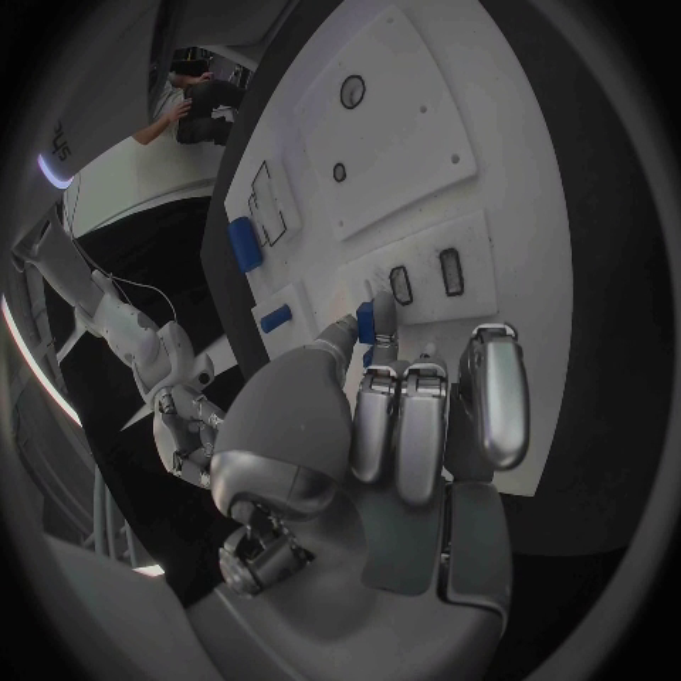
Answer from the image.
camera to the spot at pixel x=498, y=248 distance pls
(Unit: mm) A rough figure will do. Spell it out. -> Eighty-four millimetres.
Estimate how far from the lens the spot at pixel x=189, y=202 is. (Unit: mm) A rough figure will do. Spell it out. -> One thousand one hundred six millimetres.
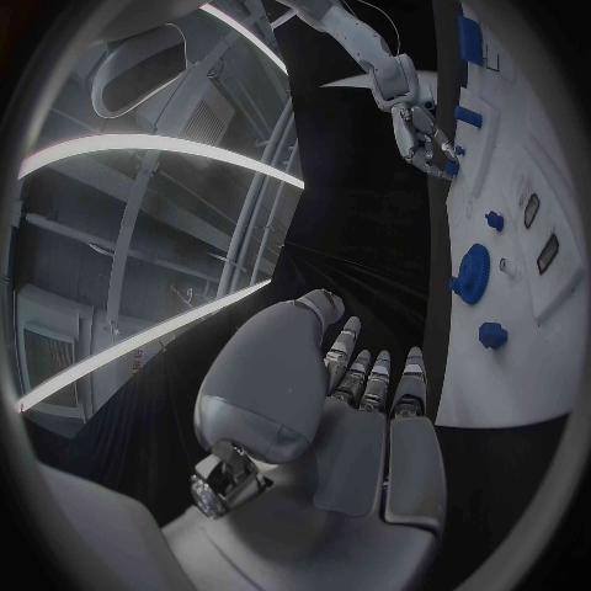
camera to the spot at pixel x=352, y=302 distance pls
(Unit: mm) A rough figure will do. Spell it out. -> One thousand eighty-nine millimetres.
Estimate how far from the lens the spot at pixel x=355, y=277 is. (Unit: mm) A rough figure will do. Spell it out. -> One thousand two hundred sixteen millimetres.
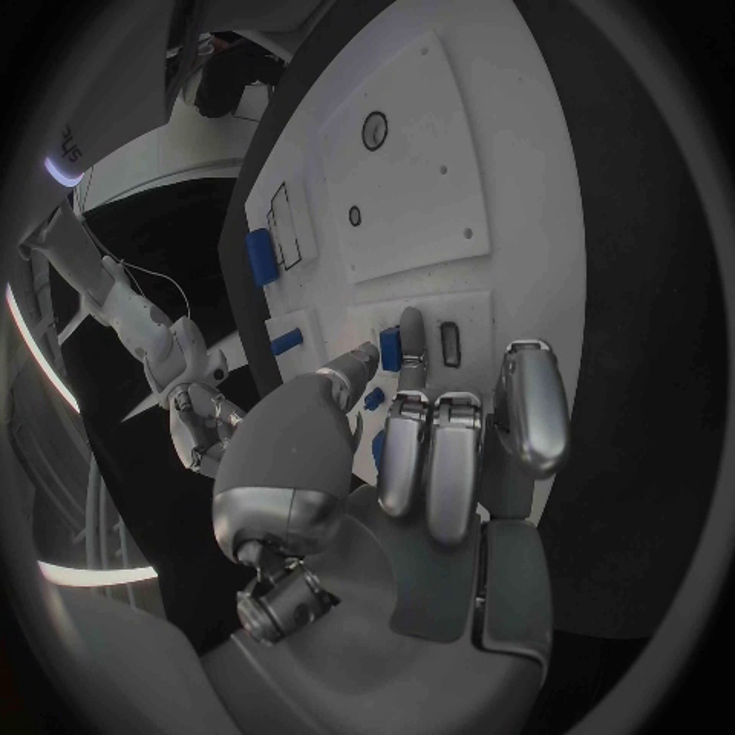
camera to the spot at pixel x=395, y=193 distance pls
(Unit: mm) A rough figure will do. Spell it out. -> One hundred seven millimetres.
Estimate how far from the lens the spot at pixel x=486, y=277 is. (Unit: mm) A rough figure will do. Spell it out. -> Ninety-nine millimetres.
